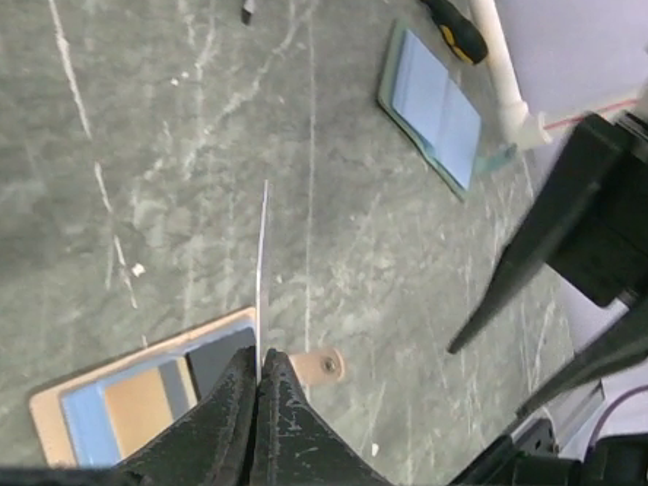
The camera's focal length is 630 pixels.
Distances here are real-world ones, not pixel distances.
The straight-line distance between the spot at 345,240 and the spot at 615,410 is 0.574 meters.
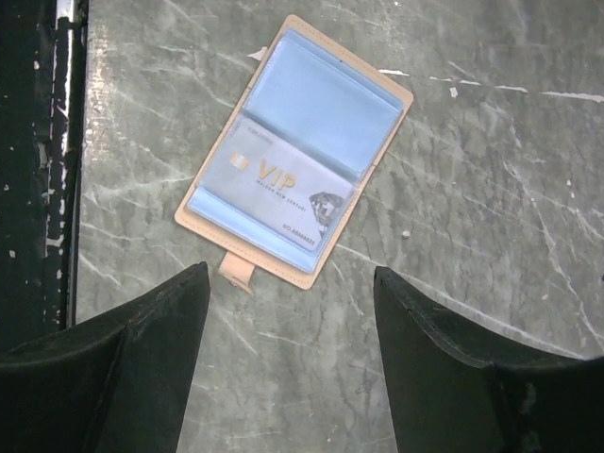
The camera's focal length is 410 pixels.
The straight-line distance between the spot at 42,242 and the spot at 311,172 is 0.178 meters.
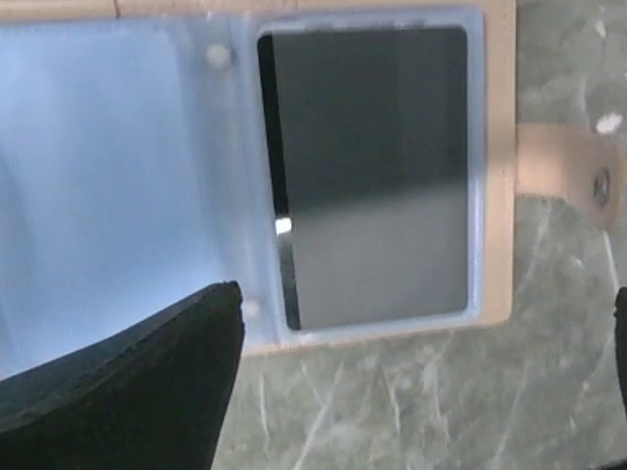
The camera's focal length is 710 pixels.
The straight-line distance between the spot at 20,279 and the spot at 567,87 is 0.161 meters.
